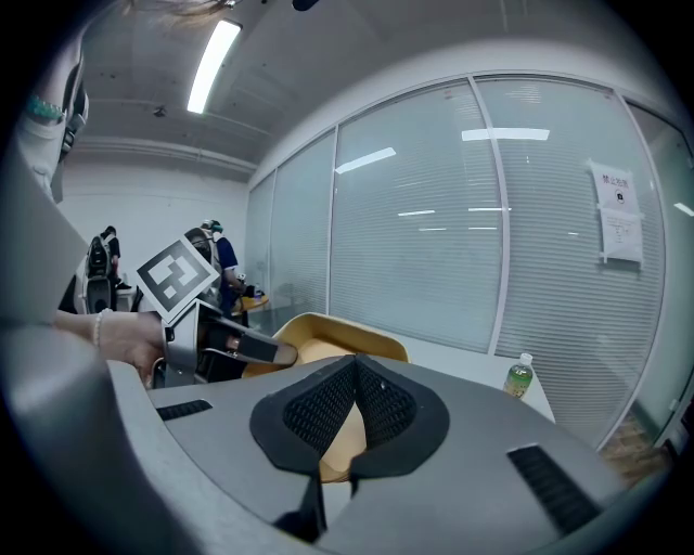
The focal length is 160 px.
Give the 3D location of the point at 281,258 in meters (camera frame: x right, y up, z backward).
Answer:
(-0.768, 0.195, -1.699)

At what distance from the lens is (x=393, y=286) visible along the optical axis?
0.929 meters

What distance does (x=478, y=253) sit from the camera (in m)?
0.647

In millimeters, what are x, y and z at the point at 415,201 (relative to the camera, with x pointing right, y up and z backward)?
(354, 416, -823)

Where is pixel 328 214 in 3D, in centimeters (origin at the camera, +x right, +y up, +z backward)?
(-18.6, 49.0, -123.2)

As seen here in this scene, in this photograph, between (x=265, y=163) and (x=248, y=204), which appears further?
(x=248, y=204)

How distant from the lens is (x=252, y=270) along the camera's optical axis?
90.24 inches

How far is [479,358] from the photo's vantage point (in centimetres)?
58.5

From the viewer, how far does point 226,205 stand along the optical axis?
7.467 ft

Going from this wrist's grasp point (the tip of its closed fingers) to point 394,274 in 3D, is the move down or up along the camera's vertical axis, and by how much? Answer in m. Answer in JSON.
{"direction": "up", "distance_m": 0.062}

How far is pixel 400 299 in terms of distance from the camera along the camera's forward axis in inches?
35.45

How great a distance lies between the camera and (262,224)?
200.3cm

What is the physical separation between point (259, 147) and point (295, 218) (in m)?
2.181

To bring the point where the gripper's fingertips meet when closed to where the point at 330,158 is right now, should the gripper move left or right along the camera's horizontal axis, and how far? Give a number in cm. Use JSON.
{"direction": "left", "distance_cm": 17.6}

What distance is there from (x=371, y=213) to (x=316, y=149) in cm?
100.0

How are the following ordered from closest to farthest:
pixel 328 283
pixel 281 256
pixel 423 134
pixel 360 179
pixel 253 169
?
pixel 423 134
pixel 360 179
pixel 328 283
pixel 281 256
pixel 253 169

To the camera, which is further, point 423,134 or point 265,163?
point 265,163

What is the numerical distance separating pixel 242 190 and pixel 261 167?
0.671 metres

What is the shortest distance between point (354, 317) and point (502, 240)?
963mm

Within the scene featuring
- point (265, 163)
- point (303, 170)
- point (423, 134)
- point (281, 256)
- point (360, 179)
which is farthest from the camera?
point (265, 163)

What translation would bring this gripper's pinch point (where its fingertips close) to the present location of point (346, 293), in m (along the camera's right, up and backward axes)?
(-0.030, -0.067, -1.040)

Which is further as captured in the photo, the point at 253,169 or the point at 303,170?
the point at 253,169

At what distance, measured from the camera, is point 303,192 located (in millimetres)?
1436

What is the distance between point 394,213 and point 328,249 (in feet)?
1.864

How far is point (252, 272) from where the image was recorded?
229.6cm

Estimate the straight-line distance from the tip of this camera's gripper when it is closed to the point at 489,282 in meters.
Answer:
0.818

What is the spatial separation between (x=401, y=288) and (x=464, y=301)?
1.102ft
